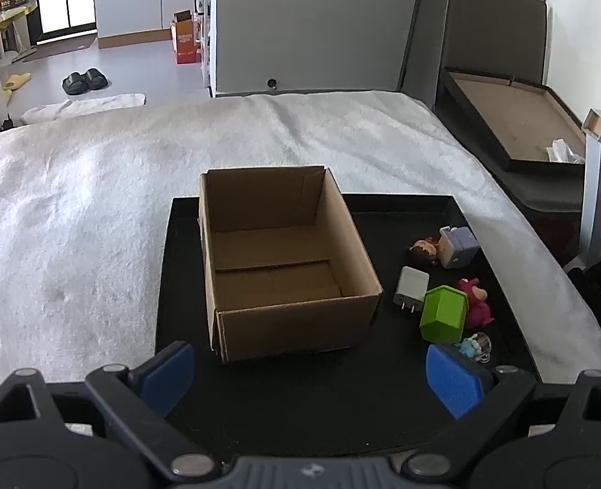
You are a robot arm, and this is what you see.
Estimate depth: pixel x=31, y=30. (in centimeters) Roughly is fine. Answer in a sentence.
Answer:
Relative to the camera, pixel x=31, y=30 sits at a depth of 238 cm.
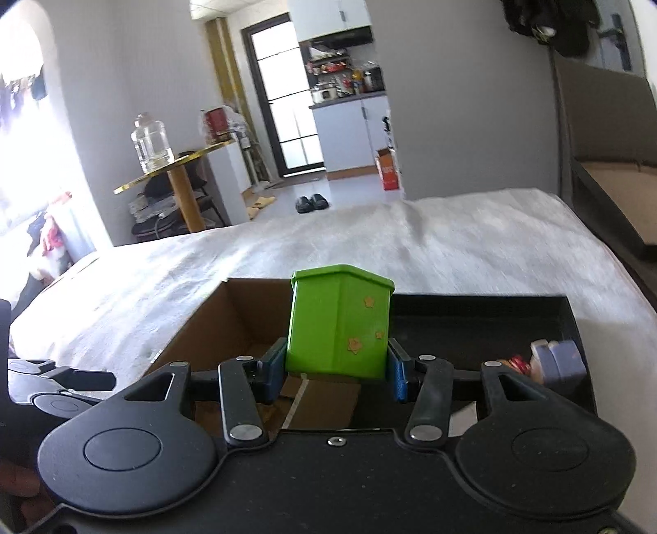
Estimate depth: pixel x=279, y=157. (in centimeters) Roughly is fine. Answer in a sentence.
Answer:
Relative to the camera, pixel x=279, y=157 sits at a depth of 327 cm.
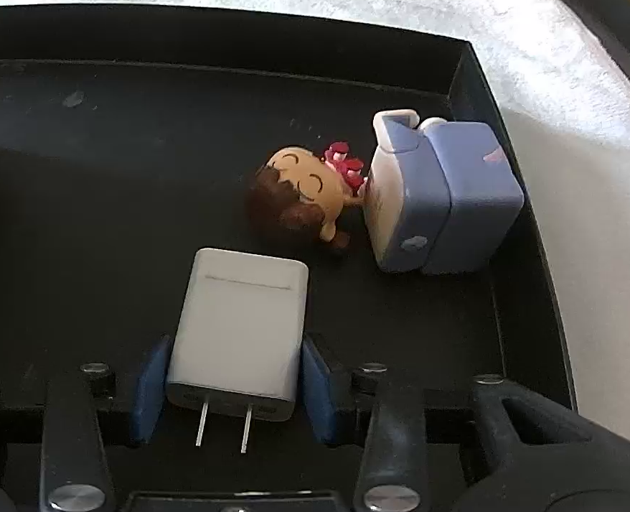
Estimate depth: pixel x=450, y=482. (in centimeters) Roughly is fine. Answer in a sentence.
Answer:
Relative to the camera, pixel x=450, y=482 sits at a depth of 13 cm.
